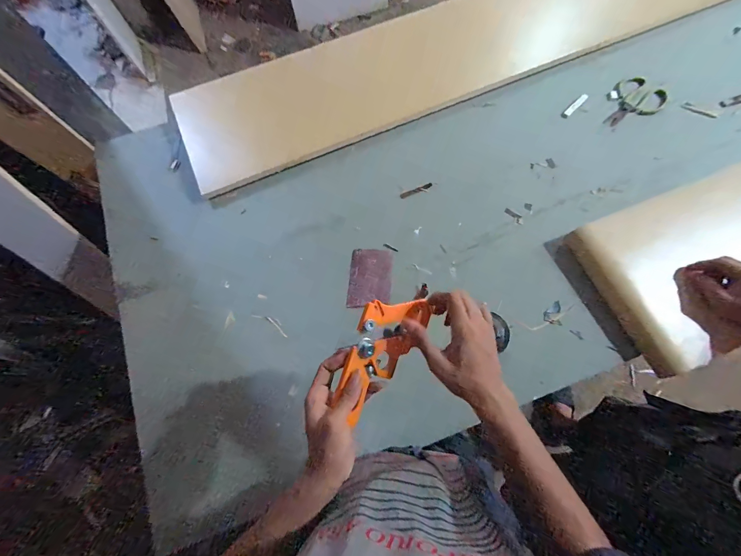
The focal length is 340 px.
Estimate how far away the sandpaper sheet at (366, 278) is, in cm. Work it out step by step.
Edges: (362, 248), (362, 307)
Actual size ~ 12.3 cm
Size in the image = 307 - 248 = 59 px
Distance from the camera = focal length * actual size / size in the image = 340 * 12.3 / 59 = 70.9 cm
